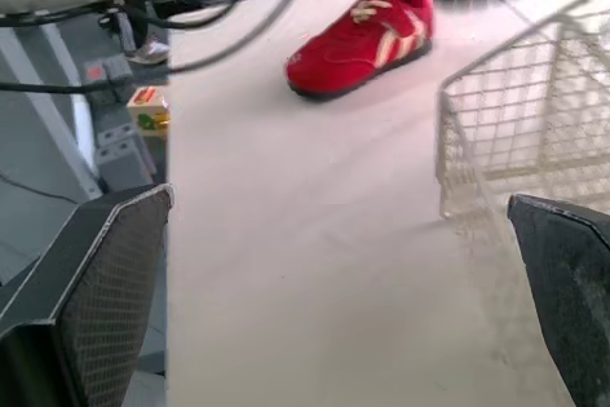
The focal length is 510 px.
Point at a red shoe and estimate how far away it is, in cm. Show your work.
Location: (384, 31)
Opposite edges: (346, 13), (377, 74)
Size in the image = √((377 - 346)² + (74 - 13)²) = 68 px
Real size ≈ 6.8 cm
Depth = focal length × real size / size in the image = 510 × 6.8 / 68 = 51.0 cm
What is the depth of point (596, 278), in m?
0.074
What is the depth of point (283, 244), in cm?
36.7
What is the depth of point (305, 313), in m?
0.323
